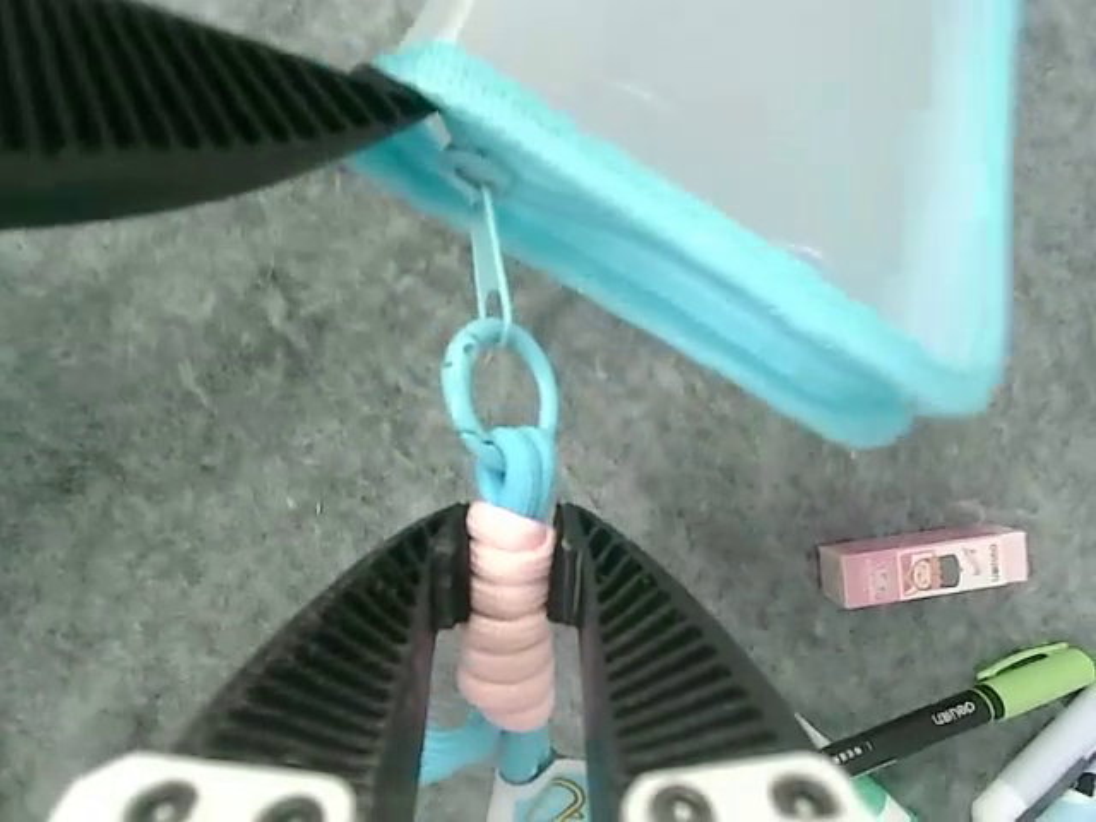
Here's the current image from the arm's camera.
### What gripper opening do I need for the pink eraser? [centimeters] Just the number.
2.0

### distance camera the green marker
[centimeters] Just the number.
23.2

### Along its longest axis, how long is the pink eraser? [centimeters] Just the number.
6.2

### Where along the depth axis is the pink coiled charm, counting from the camera? [centimeters] Just the number.
12.5

### Based on this photo, what's the distance between the pink coiled charm at (x=509, y=625) and the pink eraser at (x=925, y=567)? [centimeters] Just the number.
15.6

